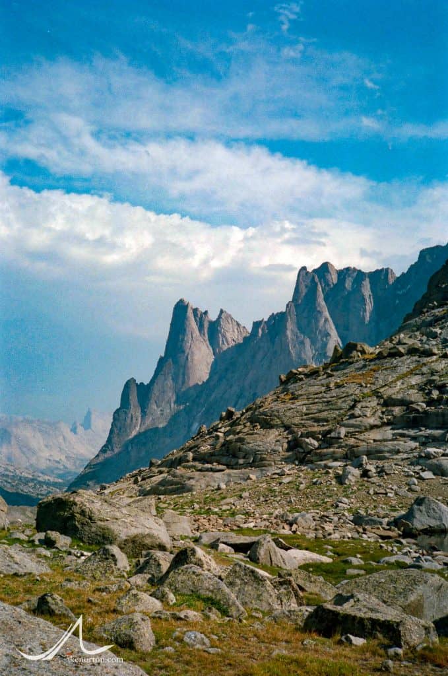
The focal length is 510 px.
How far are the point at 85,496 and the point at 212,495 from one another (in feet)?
71.1

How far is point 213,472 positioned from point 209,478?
8.39ft

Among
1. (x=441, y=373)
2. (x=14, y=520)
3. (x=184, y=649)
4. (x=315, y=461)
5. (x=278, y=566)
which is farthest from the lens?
(x=441, y=373)

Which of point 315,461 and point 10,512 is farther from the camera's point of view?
point 315,461

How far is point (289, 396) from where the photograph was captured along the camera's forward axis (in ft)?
237

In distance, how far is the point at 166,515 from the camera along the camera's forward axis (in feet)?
110

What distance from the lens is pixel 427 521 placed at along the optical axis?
31328 mm

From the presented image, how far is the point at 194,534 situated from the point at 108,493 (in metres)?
31.4

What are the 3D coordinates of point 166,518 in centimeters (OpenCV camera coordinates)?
(-375, 1177, 3319)

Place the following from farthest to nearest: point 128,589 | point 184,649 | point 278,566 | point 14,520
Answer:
point 14,520, point 278,566, point 128,589, point 184,649

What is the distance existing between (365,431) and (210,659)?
149ft

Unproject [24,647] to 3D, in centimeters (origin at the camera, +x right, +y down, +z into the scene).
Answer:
(-460, 715, 1173)

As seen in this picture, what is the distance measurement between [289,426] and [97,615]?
4821cm

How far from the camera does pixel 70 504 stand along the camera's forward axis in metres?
27.2

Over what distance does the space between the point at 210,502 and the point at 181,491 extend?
295 inches

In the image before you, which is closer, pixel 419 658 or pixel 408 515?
pixel 419 658

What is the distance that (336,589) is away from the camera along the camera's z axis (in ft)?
68.8

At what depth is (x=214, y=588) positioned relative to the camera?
17688 millimetres

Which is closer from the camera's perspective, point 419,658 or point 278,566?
point 419,658

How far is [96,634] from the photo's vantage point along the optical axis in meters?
13.3

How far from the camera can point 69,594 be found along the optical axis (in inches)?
662

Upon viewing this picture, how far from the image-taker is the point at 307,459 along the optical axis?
53.4 metres

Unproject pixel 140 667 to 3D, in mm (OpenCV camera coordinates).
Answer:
(-1974, 7750, 11984)
